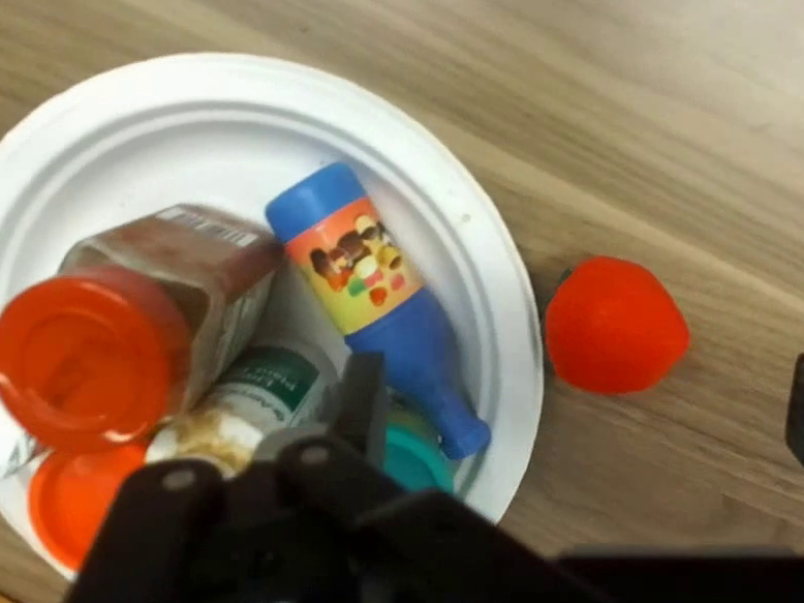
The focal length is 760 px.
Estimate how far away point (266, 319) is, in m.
0.28
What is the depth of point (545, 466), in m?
0.29
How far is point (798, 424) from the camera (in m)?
0.16
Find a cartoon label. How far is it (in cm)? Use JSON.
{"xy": [364, 278], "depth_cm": 24.5}
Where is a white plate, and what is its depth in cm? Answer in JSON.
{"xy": [208, 126], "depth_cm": 26.0}
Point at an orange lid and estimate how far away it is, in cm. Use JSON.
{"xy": [88, 340], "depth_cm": 17.5}
